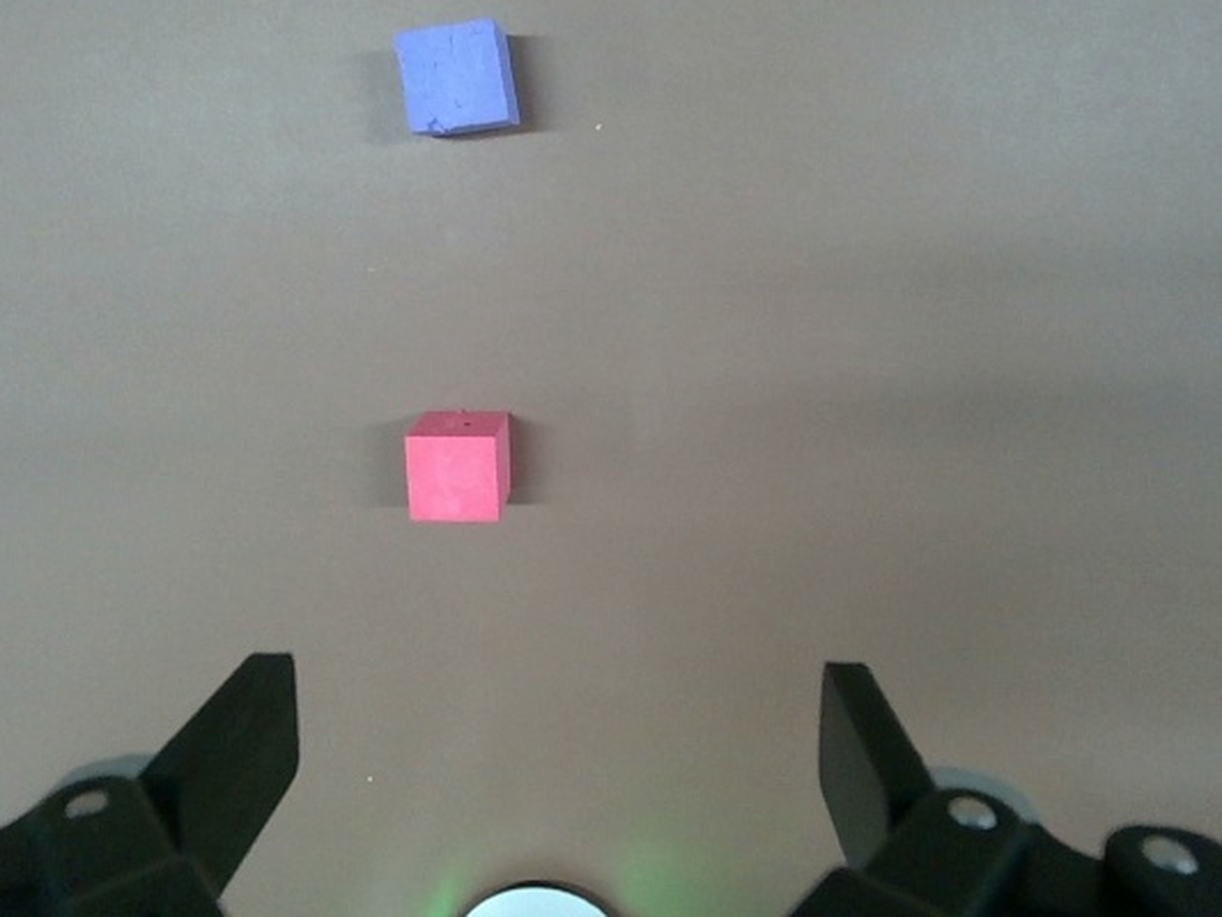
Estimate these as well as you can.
Check whether the width of the pinkish-red cube near (458, 451) is under 3 centimeters.
Options: No | Yes
No
Check whether the width of the purple-blue cube near (453, 65) is under 3 centimeters.
Options: Yes | No
No
Along the viewing direction, how far away is the purple-blue cube near (453, 65)?
Options: 52.9 centimeters | 115.6 centimeters | 24.2 centimeters | 11.1 centimeters
52.9 centimeters
